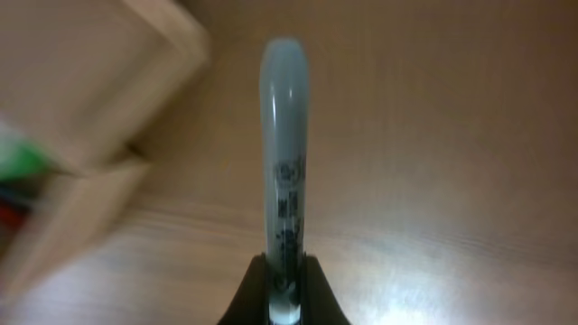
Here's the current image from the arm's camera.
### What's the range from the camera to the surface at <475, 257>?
309 millimeters

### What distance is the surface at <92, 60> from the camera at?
307 millimeters

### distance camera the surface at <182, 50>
301 millimeters

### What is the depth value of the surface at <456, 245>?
309 millimeters

